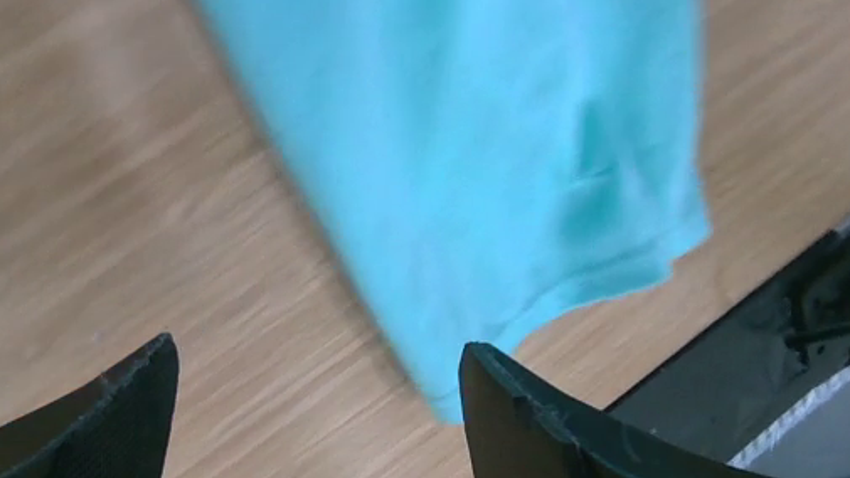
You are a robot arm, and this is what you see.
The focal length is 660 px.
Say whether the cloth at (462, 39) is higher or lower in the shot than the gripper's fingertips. The cloth at (462, 39) is higher in the shot.
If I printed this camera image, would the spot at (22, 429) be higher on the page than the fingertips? No.
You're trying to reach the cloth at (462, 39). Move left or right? right
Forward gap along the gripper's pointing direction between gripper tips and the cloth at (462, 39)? 12.2 cm ahead.
